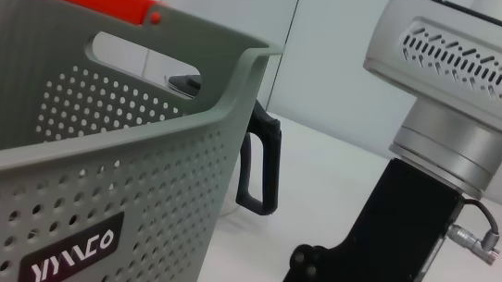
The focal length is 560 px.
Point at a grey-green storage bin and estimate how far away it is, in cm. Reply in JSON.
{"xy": [108, 167], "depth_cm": 24.0}
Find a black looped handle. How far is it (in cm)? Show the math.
Pixel: (263, 126)
Edges: (256, 212), (262, 108)
Apparent size = √((262 − 256)² + (212 − 108)²) = 104 px
Actual size ≈ 9.8 cm
Depth = focal length × actual size ÷ apparent size = 560 × 9.8 ÷ 104 = 52.8 cm
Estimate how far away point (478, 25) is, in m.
0.286
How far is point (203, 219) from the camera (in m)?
0.357
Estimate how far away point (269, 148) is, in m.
0.514
